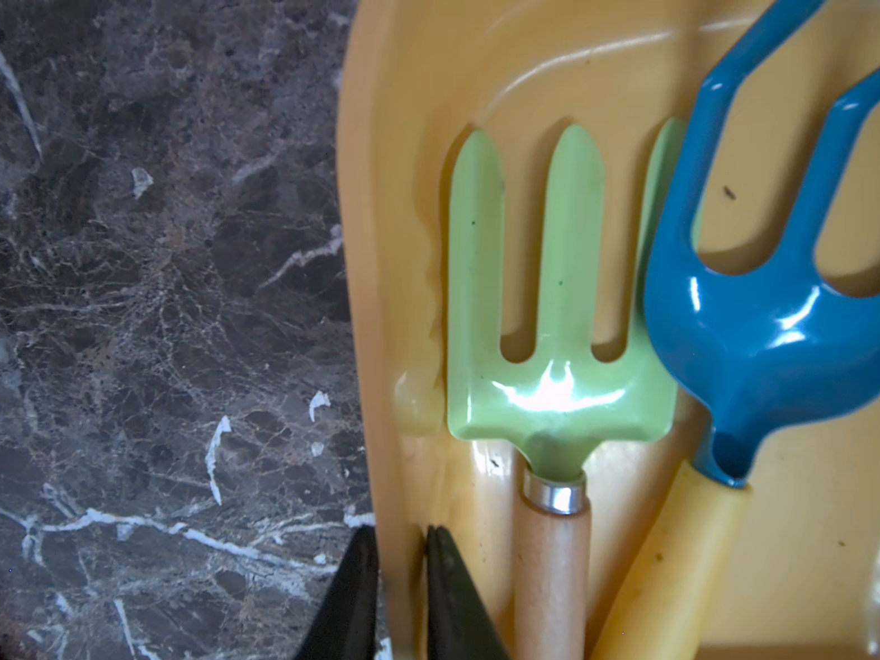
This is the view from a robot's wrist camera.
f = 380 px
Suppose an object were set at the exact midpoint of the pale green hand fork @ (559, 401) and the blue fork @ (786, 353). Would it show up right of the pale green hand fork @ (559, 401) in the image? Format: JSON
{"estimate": "yes"}
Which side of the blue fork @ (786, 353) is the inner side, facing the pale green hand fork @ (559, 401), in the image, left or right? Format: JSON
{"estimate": "left"}
